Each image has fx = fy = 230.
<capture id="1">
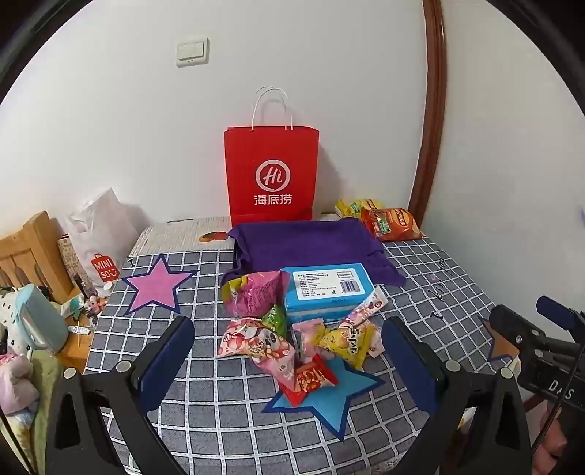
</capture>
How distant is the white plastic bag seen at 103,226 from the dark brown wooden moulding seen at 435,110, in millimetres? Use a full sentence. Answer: A string stretched from the dark brown wooden moulding seen at 435,110 to the white plastic bag seen at 103,226 would measure 1131 mm.
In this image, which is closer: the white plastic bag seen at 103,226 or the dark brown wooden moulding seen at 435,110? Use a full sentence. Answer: Between the white plastic bag seen at 103,226 and the dark brown wooden moulding seen at 435,110, the lens is nearest to the white plastic bag.
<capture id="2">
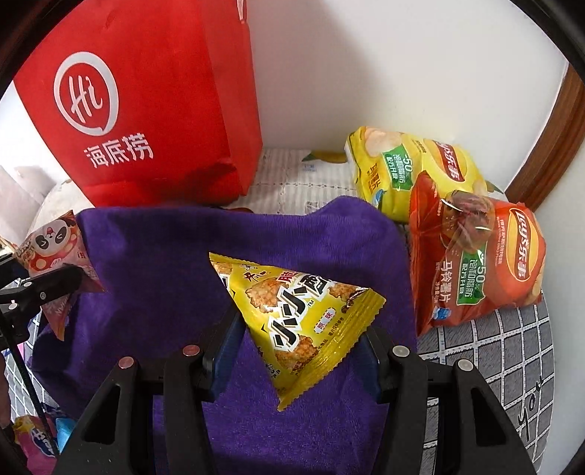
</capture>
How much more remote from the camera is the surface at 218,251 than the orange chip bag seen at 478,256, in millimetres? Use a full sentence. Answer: Measured from the camera, the surface at 218,251 sits behind the orange chip bag seen at 478,256 by 51 mm.
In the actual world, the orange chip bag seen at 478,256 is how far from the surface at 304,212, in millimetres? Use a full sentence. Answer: The orange chip bag seen at 478,256 and the surface at 304,212 are 159 mm apart.
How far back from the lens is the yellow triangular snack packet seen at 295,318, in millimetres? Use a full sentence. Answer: The depth of the yellow triangular snack packet seen at 295,318 is 88 mm.
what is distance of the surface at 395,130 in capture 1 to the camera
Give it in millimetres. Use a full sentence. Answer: The distance between the lens and the surface at 395,130 in capture 1 is 625 mm.
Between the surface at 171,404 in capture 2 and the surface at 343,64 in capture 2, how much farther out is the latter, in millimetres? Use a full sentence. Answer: The difference in camera distance, the surface at 343,64 in capture 2 minus the surface at 171,404 in capture 2, is 144 mm.
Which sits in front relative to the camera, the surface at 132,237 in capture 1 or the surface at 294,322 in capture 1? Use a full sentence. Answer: Of the surface at 132,237 in capture 1 and the surface at 294,322 in capture 1, the lower depth value goes to the surface at 294,322 in capture 1.
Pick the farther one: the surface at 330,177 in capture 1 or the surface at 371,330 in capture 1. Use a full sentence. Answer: Between the surface at 330,177 in capture 1 and the surface at 371,330 in capture 1, the more distant from the lens is the surface at 330,177 in capture 1.
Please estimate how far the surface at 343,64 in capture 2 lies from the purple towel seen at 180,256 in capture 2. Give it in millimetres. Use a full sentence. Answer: In the real scene, the surface at 343,64 in capture 2 and the purple towel seen at 180,256 in capture 2 are separated by 252 mm, point to point.
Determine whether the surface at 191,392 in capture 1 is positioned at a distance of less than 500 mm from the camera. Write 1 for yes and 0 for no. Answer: 1
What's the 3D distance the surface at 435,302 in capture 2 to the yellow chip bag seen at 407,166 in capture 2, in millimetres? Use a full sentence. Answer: As the crow flies, the surface at 435,302 in capture 2 to the yellow chip bag seen at 407,166 in capture 2 is 117 mm.
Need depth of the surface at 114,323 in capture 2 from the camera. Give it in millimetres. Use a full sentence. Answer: The camera is separated from the surface at 114,323 in capture 2 by 149 mm.
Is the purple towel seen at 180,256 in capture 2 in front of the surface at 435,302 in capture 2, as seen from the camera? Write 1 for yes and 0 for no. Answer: 0
